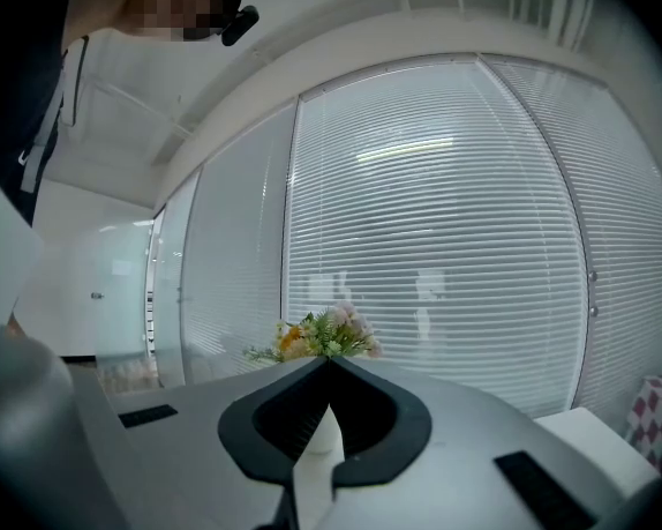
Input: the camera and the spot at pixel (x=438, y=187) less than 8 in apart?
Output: no
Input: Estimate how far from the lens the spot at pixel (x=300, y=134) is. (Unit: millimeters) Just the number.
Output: 730
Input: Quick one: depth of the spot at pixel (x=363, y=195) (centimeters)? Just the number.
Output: 56.0
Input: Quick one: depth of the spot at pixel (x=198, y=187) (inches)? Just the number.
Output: 44.6
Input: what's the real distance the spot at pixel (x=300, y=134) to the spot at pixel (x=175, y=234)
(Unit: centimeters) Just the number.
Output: 135.3
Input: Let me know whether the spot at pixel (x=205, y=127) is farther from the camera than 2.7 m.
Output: no
